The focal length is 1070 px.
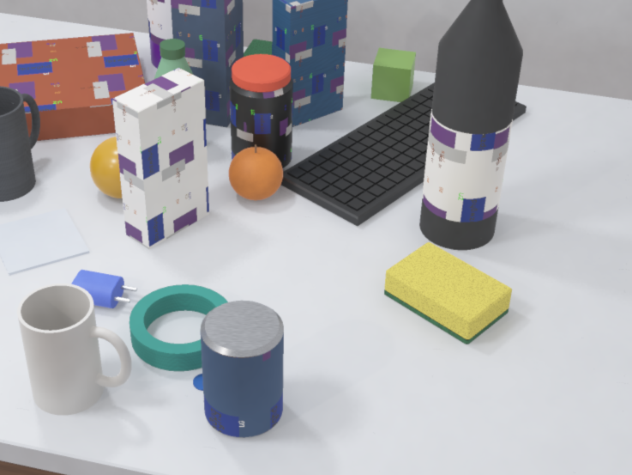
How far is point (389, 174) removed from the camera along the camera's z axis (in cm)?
131.5

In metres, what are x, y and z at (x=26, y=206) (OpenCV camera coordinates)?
(-0.342, -0.036, 1.268)

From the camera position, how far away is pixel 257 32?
1724 millimetres

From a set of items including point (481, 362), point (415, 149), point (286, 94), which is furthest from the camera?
point (415, 149)

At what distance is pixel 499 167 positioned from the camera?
3.846ft

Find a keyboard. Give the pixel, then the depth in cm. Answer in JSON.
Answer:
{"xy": [370, 161], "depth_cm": 133.3}

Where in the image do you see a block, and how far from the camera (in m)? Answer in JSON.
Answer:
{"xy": [393, 75], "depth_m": 1.461}

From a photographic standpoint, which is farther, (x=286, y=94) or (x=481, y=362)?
(x=286, y=94)

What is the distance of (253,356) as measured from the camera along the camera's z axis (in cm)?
92.6

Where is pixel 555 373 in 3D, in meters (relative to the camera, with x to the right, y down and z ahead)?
(0.238, 0.135, 1.070)

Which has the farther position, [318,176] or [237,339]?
[318,176]

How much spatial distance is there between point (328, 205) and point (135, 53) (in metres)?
0.40

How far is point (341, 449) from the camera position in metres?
0.98

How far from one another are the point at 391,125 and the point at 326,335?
1.297 feet

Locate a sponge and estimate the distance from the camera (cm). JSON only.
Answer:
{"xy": [448, 292], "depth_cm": 111.2}

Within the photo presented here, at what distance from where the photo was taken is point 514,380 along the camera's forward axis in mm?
1060

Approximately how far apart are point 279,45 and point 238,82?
12.7cm

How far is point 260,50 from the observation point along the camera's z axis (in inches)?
59.59

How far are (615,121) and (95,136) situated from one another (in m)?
0.70

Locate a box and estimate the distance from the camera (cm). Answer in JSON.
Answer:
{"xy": [162, 156], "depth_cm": 115.8}

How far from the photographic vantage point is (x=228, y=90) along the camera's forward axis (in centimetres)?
139.4
